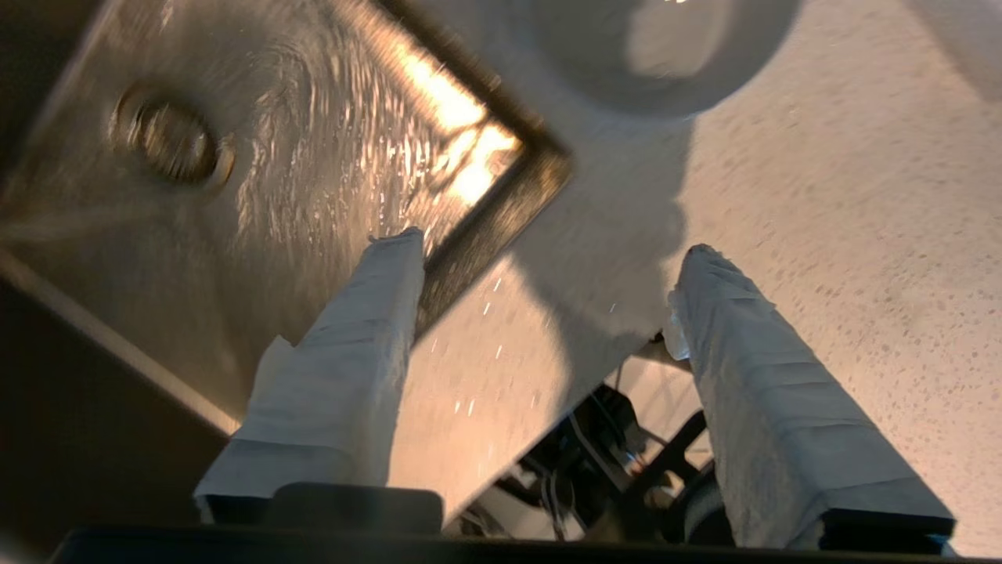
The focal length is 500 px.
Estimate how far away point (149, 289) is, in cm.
52.3
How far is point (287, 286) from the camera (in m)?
0.517
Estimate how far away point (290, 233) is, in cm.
50.1
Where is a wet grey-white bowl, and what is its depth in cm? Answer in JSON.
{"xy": [655, 56], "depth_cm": 25.9}
